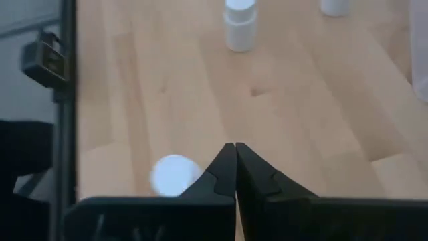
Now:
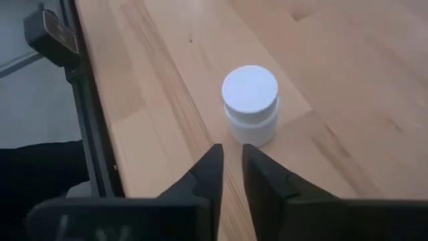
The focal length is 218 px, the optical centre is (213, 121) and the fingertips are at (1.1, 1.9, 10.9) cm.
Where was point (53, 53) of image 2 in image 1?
[42, 79]
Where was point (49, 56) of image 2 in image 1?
[39, 80]
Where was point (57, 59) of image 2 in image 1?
[45, 83]
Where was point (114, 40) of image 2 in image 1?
[101, 71]
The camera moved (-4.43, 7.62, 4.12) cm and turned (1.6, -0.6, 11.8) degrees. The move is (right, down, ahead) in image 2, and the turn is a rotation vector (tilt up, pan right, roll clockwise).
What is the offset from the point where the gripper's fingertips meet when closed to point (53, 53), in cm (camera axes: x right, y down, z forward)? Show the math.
Same point in image 1: (42, 79)
Lens distortion: small
With the camera's turn undone = (42, 79) rotated by (-1.6, 0.6, -11.8) degrees = (42, 121)
Disparity in y = 121 - 53 = 68 px
Pixels from centre = 121 - 121 = 0 px
Depth = (focal length · move down - pixels from centre · move ahead) / disparity = (218 · 7.62 - 0 · 4.12) / 68 = (1661.16 - 0) / 68 = 1661.16 / 68 = 24.4 cm
Right of the camera ≈ -18.2 cm
Down from the camera ≈ -7.6 cm
Offset = (right, down, depth) - fingertips = (-18.2, -7.6, 24.4) - (1.1, 1.9, 10.9) = (-19.3, -9.5, 13.5) cm
Would the fingertips close on that exact spot? no
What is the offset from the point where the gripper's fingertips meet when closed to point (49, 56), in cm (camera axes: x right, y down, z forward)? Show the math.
Same point in image 1: (39, 80)
Lens distortion: small
With the camera's turn undone = (39, 80) rotated by (-1.6, 0.6, -11.8) degrees = (39, 122)
Disparity in y = 122 - 56 = 66 px
Pixels from centre = 122 - 121 = 1 px
Depth = (focal length · move down - pixels from centre · move ahead) / disparity = (218 · 7.62 - 1 · 4.12) / 66 = (1661.16 - 4.12) / 66 = 1657.04 / 66 = 25.1 cm
Right of the camera ≈ -19.1 cm
Down from the camera ≈ -7.6 cm
Offset = (right, down, depth) - fingertips = (-19.1, -7.6, 25.1) - (1.1, 1.9, 10.9) = (-20.2, -9.5, 14.2) cm
Would the fingertips close on that exact spot? no
